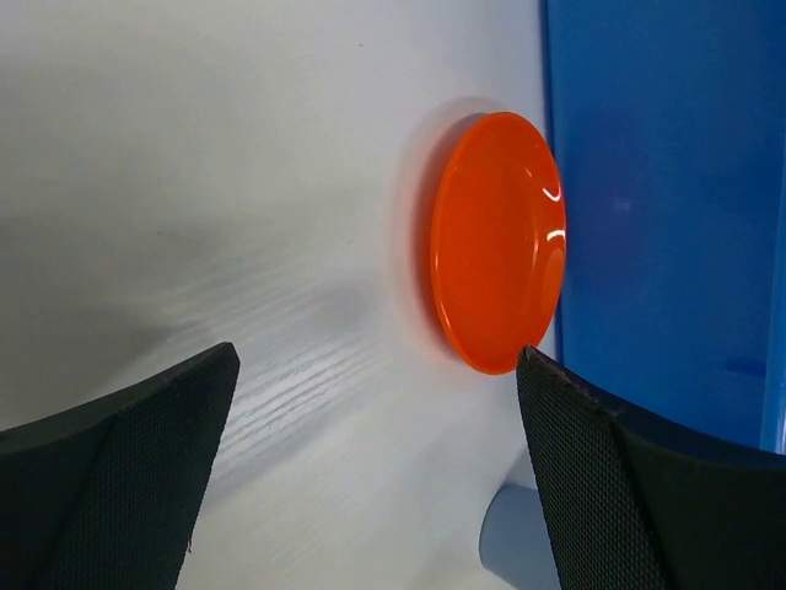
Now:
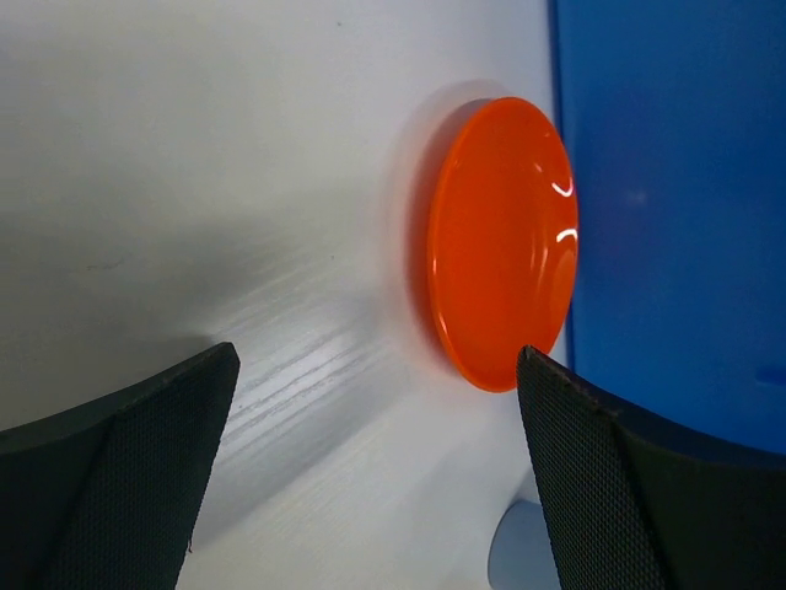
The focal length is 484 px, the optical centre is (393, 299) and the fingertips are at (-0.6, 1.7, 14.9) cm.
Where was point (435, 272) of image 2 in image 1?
[437, 267]
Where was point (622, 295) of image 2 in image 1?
[606, 290]
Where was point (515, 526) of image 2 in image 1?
[506, 509]
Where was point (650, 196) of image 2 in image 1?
[635, 203]
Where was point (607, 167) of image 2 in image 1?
[592, 175]
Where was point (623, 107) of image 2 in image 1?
[606, 122]
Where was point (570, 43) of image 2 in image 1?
[560, 66]
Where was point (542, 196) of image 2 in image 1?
[533, 199]
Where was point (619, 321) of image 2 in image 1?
[604, 314]
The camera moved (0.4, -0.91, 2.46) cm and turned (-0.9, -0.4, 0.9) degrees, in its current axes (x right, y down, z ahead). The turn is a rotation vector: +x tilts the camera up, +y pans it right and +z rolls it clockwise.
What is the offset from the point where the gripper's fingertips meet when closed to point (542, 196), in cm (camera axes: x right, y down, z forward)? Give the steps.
In image 1: (533, 199)
Lens distortion: small
Without the rotation = (533, 199) rotated by (0.9, 0.4, -0.9) degrees = (535, 189)
Shift in x = 535 - 542 = -7 px, too small to triangulate
Depth ≈ 28.0 cm
Right of the camera = (x - centre x) · depth / focal length = (542 - 393) · 28.0 / 484 = 8.6 cm
Down from the camera = (y - centre y) · depth / focal length = (196 - 299) · 28.0 / 484 = -6.0 cm
Offset = (right, down, depth) - fingertips = (8.6, -6.0, 28.0) - (-0.6, 1.7, 14.9) = (9.2, -7.7, 13.1) cm
Between the fingers? no
